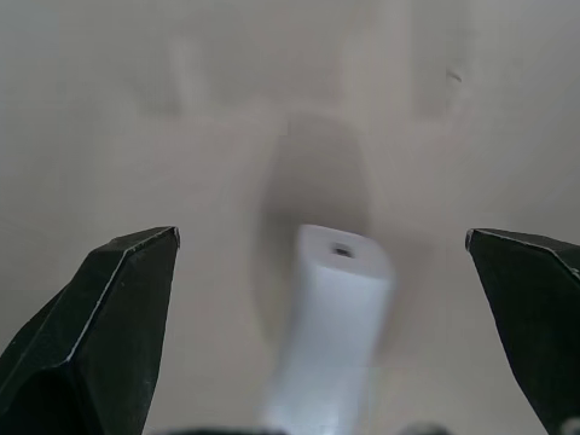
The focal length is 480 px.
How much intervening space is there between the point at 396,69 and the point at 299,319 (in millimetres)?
74

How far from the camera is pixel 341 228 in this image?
0.14 meters

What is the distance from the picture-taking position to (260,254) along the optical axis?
0.15 m

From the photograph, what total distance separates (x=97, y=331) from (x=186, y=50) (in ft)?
0.31

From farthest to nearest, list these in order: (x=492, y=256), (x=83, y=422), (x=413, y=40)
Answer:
(x=413, y=40), (x=492, y=256), (x=83, y=422)

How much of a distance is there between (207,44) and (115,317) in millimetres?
90

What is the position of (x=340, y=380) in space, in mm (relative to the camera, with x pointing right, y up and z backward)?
(13, -41, -123)

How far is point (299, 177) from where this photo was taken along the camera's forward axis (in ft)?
0.47

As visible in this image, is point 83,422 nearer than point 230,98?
Yes

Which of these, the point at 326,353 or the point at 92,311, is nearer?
the point at 92,311

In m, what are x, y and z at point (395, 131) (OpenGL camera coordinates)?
(0.030, 0.025, -0.138)

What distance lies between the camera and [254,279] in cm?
14.8

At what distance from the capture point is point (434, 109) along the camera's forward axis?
136mm

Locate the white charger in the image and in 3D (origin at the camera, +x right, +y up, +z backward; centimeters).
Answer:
(330, 319), at (1.0, -2.5, -11.8)

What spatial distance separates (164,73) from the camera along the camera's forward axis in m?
0.14

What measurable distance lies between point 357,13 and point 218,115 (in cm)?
4.9

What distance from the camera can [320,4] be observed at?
0.13 m

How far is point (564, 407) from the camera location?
0.245ft
